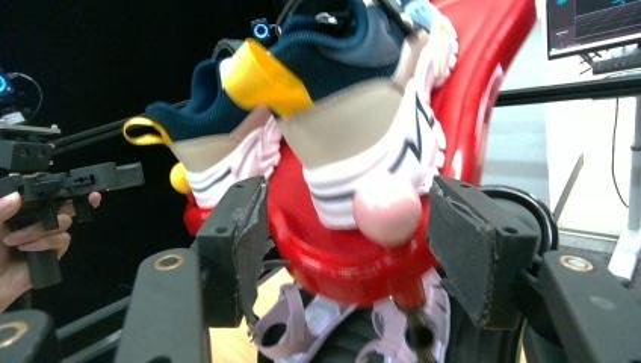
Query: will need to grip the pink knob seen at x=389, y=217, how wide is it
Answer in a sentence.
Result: To fit around the pink knob seen at x=389, y=217, the fingers should spread 1.1 in.
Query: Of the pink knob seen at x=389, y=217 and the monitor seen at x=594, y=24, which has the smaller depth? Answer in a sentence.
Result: Of the two, the pink knob seen at x=389, y=217 and the monitor seen at x=594, y=24, the one nearest the camera is the pink knob.
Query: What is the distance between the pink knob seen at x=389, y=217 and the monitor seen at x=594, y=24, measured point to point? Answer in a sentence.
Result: A straight line from the pink knob seen at x=389, y=217 to the monitor seen at x=594, y=24 would be 60.6 in long.
